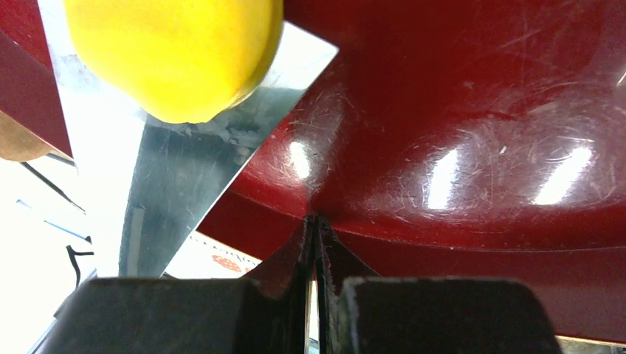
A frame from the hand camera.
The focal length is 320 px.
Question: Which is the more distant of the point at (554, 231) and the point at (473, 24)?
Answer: point at (554, 231)

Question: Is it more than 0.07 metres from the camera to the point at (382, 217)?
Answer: Yes

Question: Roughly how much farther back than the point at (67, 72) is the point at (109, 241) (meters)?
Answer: 0.034

